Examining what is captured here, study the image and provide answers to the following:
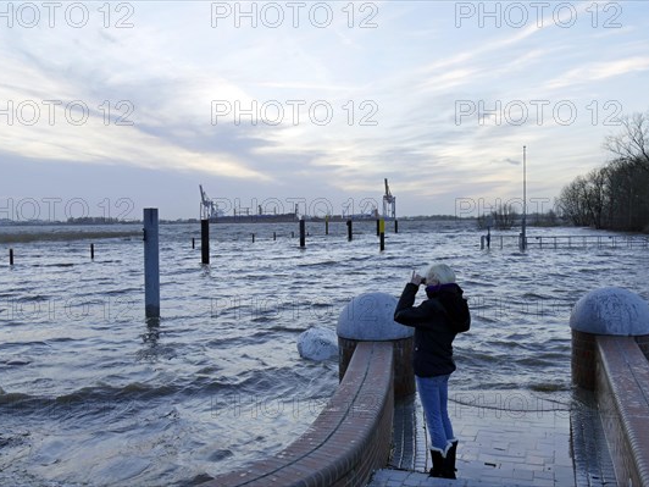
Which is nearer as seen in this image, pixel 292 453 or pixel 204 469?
pixel 292 453

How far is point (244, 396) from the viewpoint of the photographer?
9003 mm

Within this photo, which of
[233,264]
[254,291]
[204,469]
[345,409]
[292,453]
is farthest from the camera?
[233,264]

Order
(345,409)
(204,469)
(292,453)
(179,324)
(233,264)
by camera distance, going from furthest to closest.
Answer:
1. (233,264)
2. (179,324)
3. (204,469)
4. (345,409)
5. (292,453)

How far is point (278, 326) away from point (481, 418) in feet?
27.4

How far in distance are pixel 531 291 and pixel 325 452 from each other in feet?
59.9

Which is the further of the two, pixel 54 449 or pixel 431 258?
pixel 431 258

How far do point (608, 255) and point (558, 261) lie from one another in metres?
7.85

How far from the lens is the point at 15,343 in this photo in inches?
525

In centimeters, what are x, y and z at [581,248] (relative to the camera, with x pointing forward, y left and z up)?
(5181, -2066, -40)

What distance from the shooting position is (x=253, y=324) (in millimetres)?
15282

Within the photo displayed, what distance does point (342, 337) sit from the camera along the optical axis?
750cm

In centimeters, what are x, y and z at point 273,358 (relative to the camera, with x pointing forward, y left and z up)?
(1133, 89, -201)

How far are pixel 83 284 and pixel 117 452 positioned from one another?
834 inches

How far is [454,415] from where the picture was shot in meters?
6.98

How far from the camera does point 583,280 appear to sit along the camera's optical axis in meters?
24.9

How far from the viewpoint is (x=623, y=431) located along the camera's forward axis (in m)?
4.69

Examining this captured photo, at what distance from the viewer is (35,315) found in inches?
688

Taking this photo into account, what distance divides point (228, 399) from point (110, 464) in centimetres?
247

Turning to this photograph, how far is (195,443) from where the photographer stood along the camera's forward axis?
7049mm

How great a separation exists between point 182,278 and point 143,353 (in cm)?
1734

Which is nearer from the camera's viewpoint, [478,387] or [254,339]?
[478,387]

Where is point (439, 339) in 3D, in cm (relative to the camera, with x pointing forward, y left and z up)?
(504, -90, -75)
